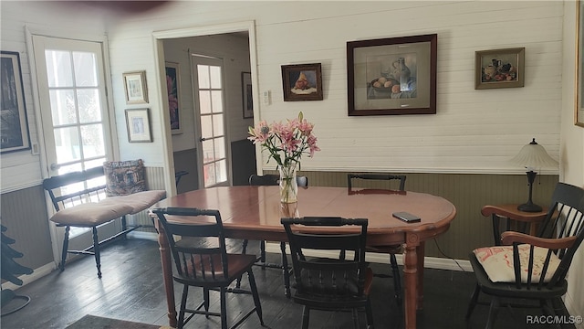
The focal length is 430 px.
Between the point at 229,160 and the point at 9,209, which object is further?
the point at 229,160

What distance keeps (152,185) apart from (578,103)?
387 cm

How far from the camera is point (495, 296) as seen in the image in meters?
2.25

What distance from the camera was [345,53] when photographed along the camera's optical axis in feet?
12.0

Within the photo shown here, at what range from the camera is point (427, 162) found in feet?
11.7

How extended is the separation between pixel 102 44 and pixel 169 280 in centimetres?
287

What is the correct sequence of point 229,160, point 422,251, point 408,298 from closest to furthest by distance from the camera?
1. point 408,298
2. point 422,251
3. point 229,160

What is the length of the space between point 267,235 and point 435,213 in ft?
3.09

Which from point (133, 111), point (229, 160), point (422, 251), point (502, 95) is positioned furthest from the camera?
point (229, 160)

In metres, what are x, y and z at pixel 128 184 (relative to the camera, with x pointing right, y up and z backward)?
(-1.69, -0.20, -4.45)

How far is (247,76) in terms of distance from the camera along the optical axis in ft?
20.7

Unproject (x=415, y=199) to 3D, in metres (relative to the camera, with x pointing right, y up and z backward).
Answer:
(0.78, -0.22, -2.70)

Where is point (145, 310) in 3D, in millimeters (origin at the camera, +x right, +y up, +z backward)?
(-1045, -1039, -3070)

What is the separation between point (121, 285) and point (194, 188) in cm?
198

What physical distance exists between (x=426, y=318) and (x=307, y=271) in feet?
3.23

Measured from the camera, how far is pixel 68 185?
4.01 m

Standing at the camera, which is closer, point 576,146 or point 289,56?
point 576,146

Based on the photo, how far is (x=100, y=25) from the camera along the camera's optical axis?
4.39m

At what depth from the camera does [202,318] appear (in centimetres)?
295

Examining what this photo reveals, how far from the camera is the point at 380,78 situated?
11.7ft

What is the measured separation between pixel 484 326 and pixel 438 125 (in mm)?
1549

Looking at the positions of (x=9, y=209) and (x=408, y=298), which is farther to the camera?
(x=9, y=209)

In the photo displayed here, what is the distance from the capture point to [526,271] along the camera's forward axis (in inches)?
88.2
